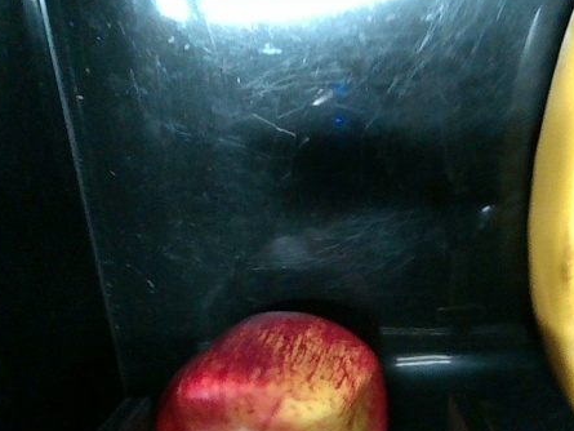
What depth does the camera see point column 449, row 420 at? -> 0.141 m
I'm checking: the black box at pixel column 306, row 160 further than 0.1 m from the camera? -> Yes
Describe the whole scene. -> A red and yellow fruit that looks like an apple sits at the bottom of the view against a dark, shiny, scratched surface. Part of a yellow, curved object, likely a banana, is visible along the right edge. Bright light reflects off the surface at the top.
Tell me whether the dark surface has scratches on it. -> Yes, it's scratched.
The apple at pixel column 270, row 418 is how far from the camera? -> 0.139 m
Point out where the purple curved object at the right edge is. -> The curved object at the right edge is yellow, not purple.
